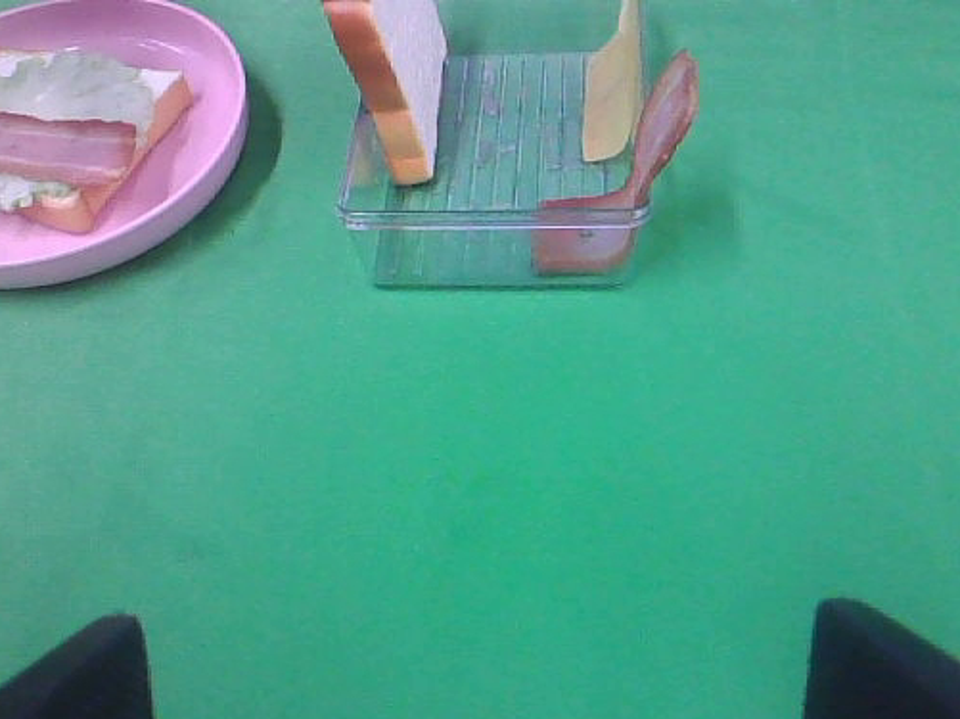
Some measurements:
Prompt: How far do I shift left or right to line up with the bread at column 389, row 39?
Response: 2.7 cm to the left.

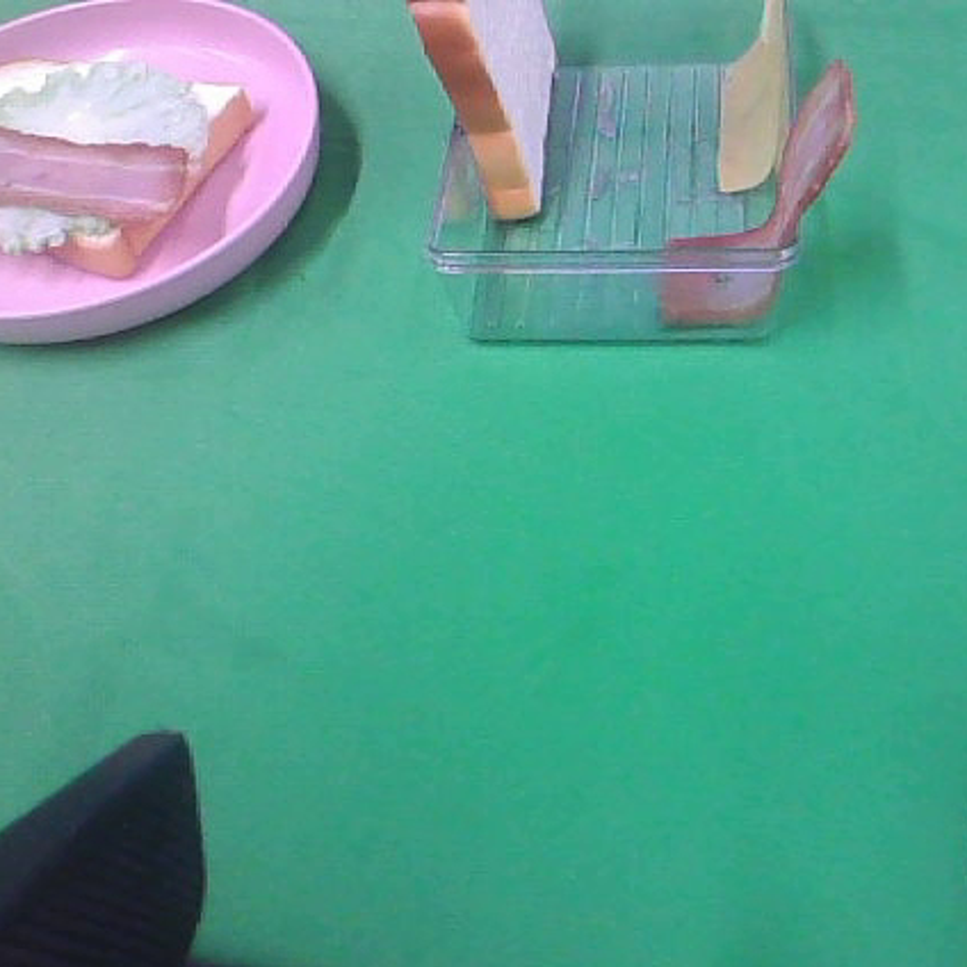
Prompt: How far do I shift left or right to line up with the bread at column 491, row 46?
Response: 2.5 cm to the left.

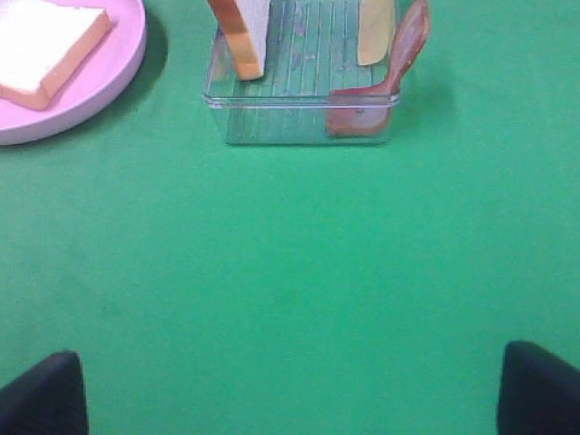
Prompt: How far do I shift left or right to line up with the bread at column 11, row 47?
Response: 20.6 cm to the left.

